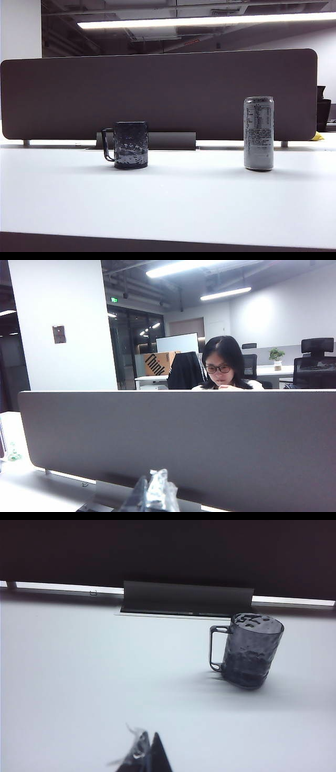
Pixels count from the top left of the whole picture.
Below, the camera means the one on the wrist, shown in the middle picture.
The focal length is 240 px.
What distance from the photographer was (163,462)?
0.678 metres

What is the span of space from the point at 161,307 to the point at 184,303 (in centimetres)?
67.8

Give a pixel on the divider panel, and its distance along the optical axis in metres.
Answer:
(178, 439), 0.642 metres

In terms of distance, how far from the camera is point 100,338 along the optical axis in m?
3.179

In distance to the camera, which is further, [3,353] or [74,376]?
[3,353]

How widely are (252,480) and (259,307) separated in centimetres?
623.6

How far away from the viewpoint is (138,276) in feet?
19.960

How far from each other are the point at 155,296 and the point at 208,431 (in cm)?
683.7

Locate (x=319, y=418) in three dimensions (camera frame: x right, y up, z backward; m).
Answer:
(0.296, -0.067, -0.479)

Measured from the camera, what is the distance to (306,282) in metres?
5.363

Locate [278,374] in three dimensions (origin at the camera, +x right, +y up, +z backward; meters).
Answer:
(1.496, 0.146, -3.321)

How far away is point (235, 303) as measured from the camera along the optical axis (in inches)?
250.98

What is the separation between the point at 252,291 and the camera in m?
6.117

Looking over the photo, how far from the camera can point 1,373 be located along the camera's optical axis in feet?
12.918

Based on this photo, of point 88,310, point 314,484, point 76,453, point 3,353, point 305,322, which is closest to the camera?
point 314,484

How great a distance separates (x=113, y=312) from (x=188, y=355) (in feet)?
12.305

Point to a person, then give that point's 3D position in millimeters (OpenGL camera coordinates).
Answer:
[223,367], at (269, 89, -1225)

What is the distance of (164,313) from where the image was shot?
7.277m

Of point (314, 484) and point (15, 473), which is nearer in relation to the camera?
point (314, 484)
